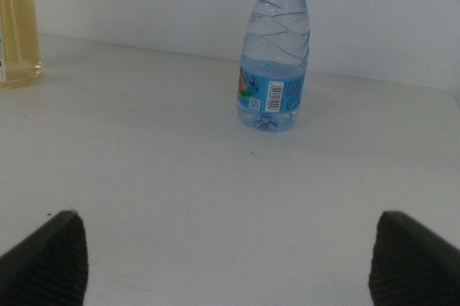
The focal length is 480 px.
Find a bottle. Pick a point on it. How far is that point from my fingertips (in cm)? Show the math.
Where the fingertips would meet: pixel (234, 242), depth: about 11.9 cm
Bottle: pixel (275, 50), depth: about 45.3 cm
Forward = object depth - fingertip depth = 45.3 - 11.9 = 33.4 cm
Right of the fingertips: about 5.7 cm
Down from the fingertips: about -9.0 cm
Total distance = sqrt(forward^2 + right^2 + down^2) = sqrt(33.4^2 + 5.7^2 + (-9.0)^2) = 35.1 cm
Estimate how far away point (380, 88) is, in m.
0.62
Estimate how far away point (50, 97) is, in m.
0.53
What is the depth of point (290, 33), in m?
0.45
